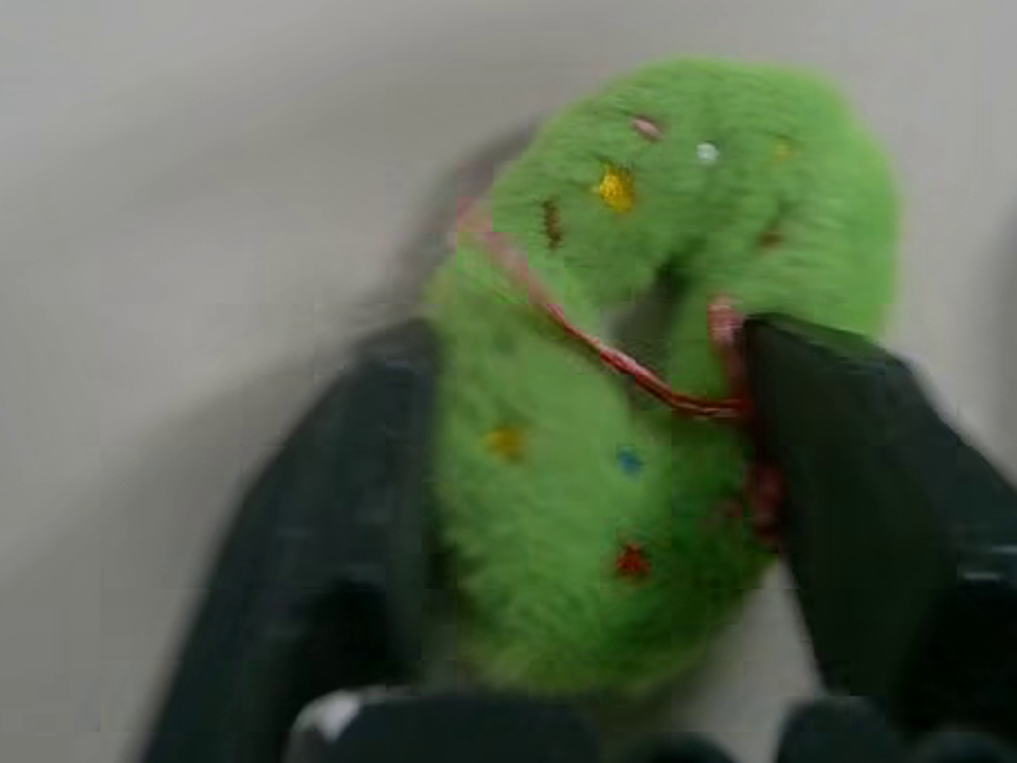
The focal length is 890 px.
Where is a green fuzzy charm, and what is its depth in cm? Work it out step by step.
Pixel: (708, 179)
Edges: (476, 675), (773, 65)
Size in the image = sqrt((773 - 476)^2 + (675 - 65)^2) = 678 px
Real size: about 8.2 cm
Distance from the camera = focal length * real size / size in the image = 890 * 8.2 / 678 = 10.8 cm
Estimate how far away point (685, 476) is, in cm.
9.4
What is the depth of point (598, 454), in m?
0.093
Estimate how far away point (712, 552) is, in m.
0.092
